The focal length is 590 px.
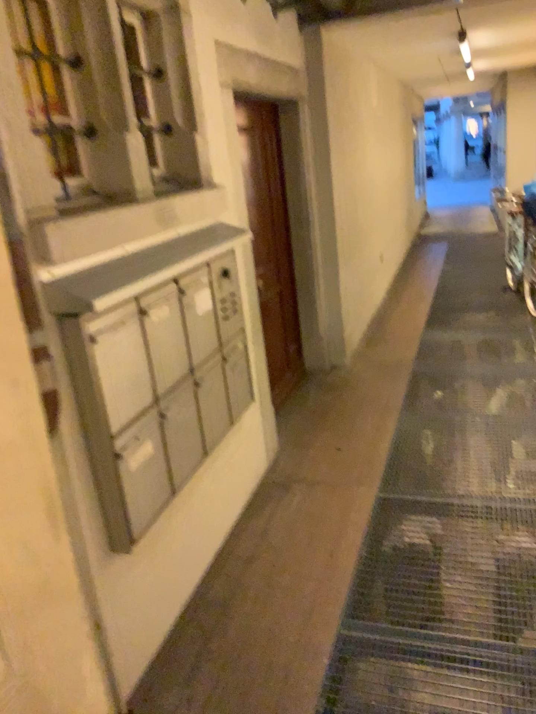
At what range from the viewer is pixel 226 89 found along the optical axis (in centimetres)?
298

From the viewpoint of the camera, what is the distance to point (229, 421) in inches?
111

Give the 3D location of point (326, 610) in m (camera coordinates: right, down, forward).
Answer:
(0.24, 1.05, 2.37)

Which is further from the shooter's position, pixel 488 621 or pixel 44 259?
pixel 488 621

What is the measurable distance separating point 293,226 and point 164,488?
290 centimetres

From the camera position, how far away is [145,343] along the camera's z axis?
204 centimetres

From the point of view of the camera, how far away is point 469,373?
4.50 m

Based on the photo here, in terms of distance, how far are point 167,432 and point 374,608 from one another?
1.10 meters

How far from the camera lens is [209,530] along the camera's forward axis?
2680mm

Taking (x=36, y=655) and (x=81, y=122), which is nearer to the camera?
(x=36, y=655)

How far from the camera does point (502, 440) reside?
3.55 metres

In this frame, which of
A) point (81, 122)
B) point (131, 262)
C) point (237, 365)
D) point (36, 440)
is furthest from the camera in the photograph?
point (237, 365)

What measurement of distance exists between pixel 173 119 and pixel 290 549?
2008 millimetres

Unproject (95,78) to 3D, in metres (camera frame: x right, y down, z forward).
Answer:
(-0.61, -0.97, 2.12)

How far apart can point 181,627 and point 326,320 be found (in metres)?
2.88

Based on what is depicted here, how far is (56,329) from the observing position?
160 cm

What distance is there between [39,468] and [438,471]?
2.43 meters

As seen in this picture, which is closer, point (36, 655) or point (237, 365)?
point (36, 655)

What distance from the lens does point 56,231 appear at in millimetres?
1724

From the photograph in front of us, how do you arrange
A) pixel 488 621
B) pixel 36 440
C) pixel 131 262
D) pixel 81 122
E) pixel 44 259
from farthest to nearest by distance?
pixel 488 621, pixel 81 122, pixel 131 262, pixel 44 259, pixel 36 440

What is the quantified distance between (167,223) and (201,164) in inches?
21.7

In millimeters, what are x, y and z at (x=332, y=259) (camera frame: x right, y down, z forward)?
(518, -711, 4699)

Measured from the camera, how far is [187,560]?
2.45 m
